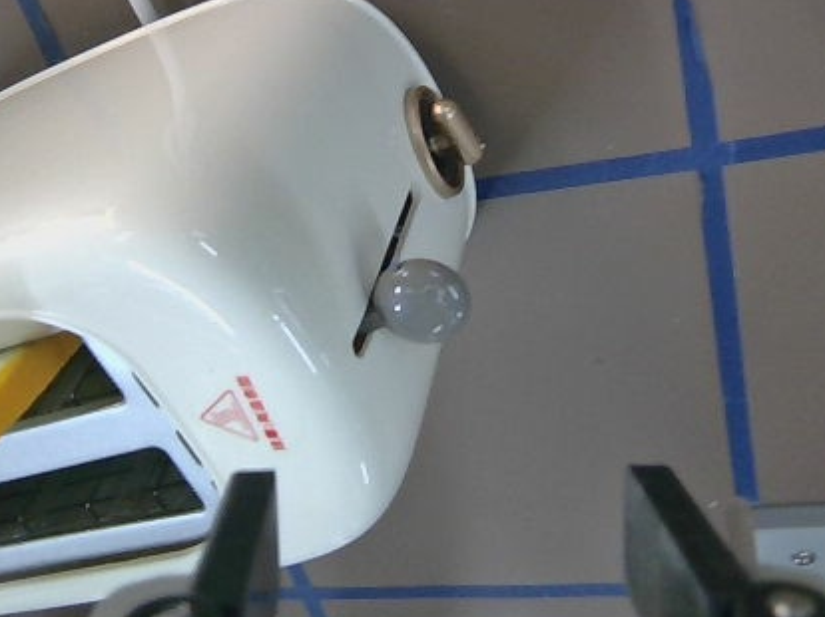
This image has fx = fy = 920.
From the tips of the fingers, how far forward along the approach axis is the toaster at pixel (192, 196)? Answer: Approx. 72 mm
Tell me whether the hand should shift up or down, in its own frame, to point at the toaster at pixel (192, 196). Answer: Up
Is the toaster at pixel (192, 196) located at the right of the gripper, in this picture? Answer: No
